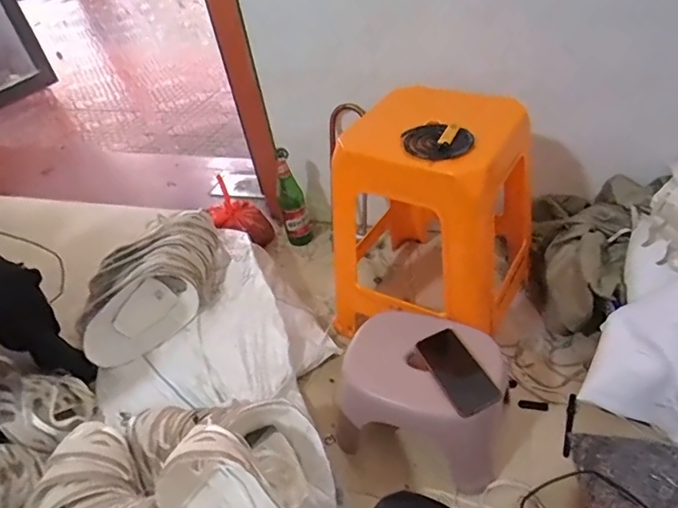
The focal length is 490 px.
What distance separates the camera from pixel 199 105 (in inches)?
98.10

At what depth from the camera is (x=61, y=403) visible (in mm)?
1011

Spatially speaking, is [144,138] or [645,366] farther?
[144,138]

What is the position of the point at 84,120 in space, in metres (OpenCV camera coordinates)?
(-1.277, -0.676, 2.586)

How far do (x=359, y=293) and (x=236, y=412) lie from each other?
1.208 feet

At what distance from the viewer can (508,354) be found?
106.1 centimetres

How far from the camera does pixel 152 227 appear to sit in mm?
1225

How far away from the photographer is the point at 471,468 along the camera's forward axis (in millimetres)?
875

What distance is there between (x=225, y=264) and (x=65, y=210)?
24.19 inches

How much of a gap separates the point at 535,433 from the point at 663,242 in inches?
19.56

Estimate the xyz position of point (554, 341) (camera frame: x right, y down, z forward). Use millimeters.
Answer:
(488, 198, 1072)

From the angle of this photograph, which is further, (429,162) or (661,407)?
(661,407)

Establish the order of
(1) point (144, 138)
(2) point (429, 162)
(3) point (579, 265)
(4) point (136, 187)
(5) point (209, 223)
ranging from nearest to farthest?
(2) point (429, 162), (3) point (579, 265), (5) point (209, 223), (4) point (136, 187), (1) point (144, 138)

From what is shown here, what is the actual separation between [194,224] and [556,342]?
35.07 inches

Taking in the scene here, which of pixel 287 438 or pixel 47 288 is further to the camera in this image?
pixel 47 288

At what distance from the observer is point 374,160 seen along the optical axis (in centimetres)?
83.5

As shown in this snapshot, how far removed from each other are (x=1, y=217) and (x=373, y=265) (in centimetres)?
108.9

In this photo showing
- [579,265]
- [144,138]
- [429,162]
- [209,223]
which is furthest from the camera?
[144,138]

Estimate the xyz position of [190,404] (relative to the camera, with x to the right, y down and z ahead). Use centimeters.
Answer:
(-30.0, 30.7, 102.8)

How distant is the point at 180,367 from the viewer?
3.457 feet

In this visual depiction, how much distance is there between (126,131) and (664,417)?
2401 millimetres

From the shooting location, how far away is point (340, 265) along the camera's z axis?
107.8 centimetres

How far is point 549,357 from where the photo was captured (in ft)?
3.420
